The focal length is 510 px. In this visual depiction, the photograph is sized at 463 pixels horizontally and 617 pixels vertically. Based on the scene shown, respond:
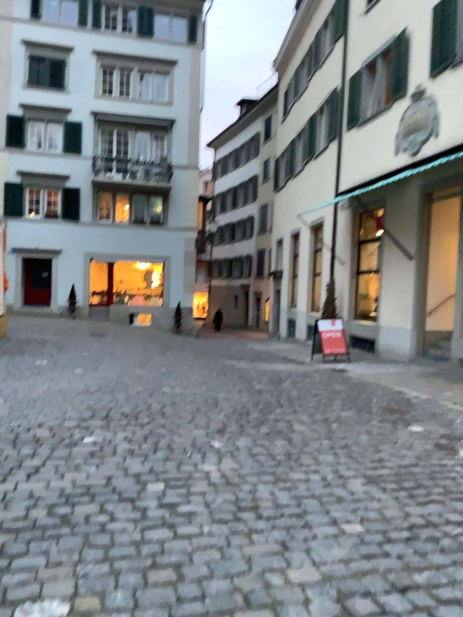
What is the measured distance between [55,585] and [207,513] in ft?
3.45

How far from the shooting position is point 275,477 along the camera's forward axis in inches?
150

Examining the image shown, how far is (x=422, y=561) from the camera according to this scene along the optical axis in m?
2.63

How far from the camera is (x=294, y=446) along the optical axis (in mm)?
4715

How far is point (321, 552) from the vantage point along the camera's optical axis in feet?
8.75

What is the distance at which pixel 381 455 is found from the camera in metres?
4.53

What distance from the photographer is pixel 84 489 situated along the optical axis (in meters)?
3.33

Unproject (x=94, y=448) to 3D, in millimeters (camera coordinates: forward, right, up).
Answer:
(4199, -1123, -1206)

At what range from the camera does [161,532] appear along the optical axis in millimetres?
2787

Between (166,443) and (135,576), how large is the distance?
84.3 inches

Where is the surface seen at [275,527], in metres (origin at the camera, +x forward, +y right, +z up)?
(2.93, 0.25, -1.30)

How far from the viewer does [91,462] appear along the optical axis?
3848 mm

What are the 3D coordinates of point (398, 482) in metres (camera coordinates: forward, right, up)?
(3.84, 1.26, -1.36)

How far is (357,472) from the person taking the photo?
4.04m
